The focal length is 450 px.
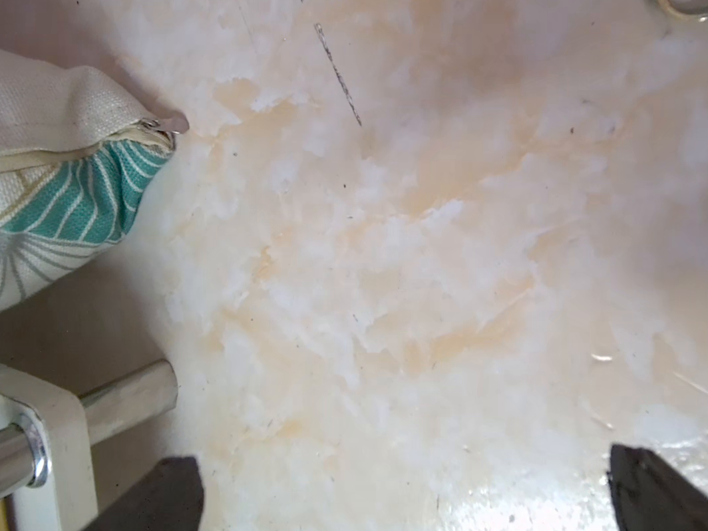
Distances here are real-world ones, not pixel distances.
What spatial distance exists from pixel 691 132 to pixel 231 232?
189mm

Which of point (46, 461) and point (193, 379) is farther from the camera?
point (193, 379)

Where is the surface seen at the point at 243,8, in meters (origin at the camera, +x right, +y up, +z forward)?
(-0.047, 0.106, 0.196)

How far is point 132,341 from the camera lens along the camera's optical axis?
28.6cm

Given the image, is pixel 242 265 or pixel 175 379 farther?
pixel 175 379

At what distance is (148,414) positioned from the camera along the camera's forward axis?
0.260m

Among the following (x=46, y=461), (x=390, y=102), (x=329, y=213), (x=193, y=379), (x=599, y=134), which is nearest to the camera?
(x=599, y=134)

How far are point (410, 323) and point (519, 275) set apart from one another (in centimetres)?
4.7

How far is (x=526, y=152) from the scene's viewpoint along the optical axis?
5.48 inches

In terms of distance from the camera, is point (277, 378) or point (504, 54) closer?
point (504, 54)

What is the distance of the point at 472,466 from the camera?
6.69 inches

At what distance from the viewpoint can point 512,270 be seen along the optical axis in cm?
14.9

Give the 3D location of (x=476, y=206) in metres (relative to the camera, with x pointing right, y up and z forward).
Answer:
(0.043, 0.019, 0.152)

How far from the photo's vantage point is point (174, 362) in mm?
267

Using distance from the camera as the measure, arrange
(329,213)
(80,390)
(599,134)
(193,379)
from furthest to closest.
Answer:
(80,390)
(193,379)
(329,213)
(599,134)

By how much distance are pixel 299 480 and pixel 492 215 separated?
0.153 metres

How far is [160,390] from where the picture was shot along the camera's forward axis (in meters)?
0.263

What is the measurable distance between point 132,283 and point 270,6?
0.169 m

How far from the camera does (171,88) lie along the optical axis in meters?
0.231

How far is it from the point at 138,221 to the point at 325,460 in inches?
6.26

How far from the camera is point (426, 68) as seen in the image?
0.153 metres

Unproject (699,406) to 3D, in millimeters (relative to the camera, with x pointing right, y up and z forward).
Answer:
(102, -39, 124)

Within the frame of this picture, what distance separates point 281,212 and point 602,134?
0.132 meters
